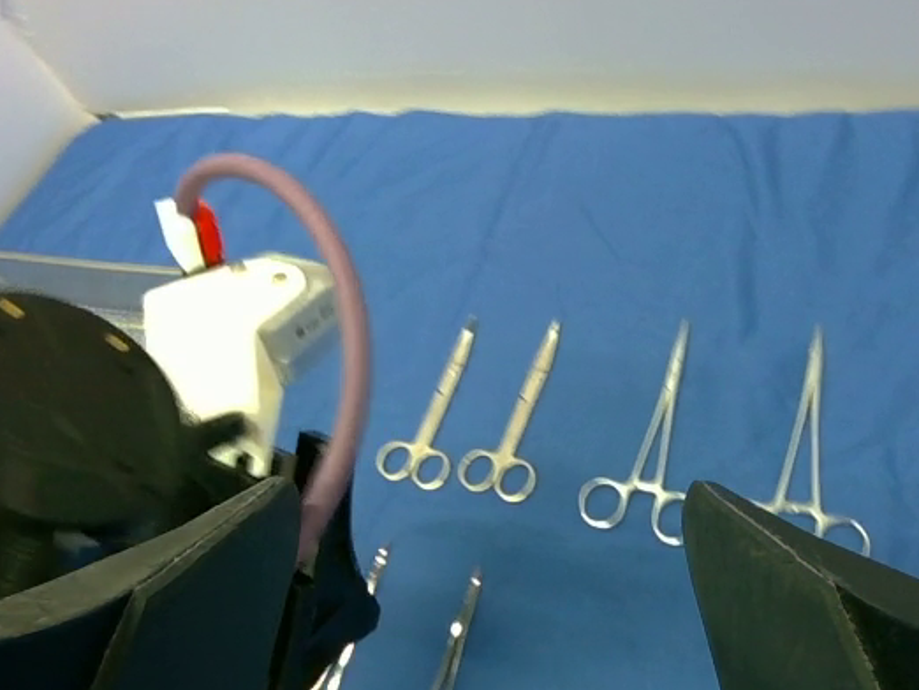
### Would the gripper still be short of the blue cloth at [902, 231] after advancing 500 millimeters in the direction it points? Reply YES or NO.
NO

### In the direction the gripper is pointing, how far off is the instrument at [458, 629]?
7.7 centimeters

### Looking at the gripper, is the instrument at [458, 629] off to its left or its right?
left

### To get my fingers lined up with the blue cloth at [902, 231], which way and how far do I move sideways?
right 27.7 centimeters

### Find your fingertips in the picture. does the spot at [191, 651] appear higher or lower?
lower

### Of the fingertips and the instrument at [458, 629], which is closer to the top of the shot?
the fingertips

